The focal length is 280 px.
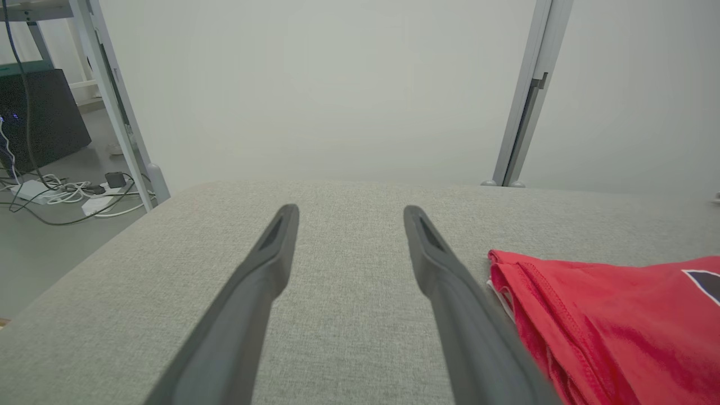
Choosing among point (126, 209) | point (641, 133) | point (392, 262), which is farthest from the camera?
point (126, 209)

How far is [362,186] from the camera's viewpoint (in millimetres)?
430

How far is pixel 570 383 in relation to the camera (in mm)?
146

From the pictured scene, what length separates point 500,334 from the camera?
0.060 meters

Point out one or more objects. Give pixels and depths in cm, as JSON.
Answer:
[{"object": "table", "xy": [349, 211], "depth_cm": 36.0}]

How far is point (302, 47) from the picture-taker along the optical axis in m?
0.632

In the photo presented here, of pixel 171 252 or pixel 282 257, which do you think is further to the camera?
pixel 171 252

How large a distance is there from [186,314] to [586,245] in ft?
1.285

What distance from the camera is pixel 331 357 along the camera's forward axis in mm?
190

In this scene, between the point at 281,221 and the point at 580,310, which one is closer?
the point at 281,221

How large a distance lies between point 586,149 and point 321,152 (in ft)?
2.189

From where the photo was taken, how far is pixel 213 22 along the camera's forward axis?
627 mm

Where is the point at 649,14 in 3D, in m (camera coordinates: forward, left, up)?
(0.511, -0.583, 0.361)

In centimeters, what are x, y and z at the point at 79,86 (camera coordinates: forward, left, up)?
(215.5, 230.6, 88.6)

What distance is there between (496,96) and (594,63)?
205 mm

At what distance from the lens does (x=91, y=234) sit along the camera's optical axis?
934 mm

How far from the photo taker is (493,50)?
0.588m

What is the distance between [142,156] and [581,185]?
1.270 m
